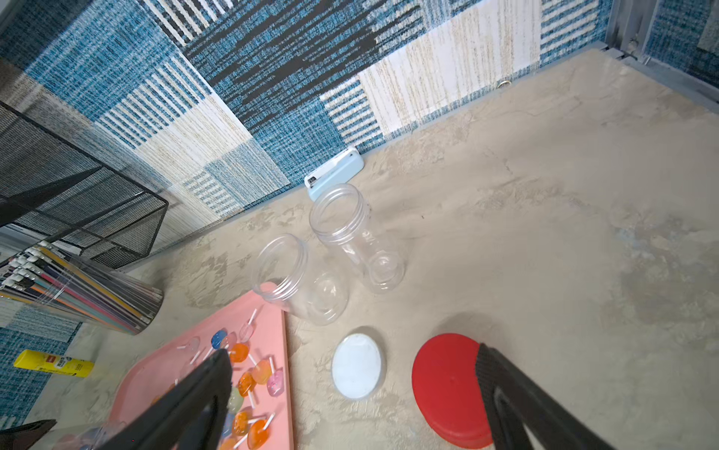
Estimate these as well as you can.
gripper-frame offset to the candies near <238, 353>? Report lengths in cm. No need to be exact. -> left 15 centimeters, then down 20 centimeters, then forward 16 centimeters
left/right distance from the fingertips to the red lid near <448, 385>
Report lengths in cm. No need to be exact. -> right 7 centimeters
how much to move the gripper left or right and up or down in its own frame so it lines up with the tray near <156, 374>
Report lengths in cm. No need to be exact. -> left 30 centimeters, then down 27 centimeters
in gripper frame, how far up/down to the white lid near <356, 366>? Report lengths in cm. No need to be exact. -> down 14 centimeters
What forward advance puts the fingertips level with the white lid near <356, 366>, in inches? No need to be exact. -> about 4 inches
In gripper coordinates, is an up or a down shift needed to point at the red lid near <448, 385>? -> down
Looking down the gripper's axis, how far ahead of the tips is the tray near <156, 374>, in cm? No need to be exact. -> about 18 centimeters
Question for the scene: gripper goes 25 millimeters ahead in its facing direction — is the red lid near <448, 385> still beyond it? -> yes
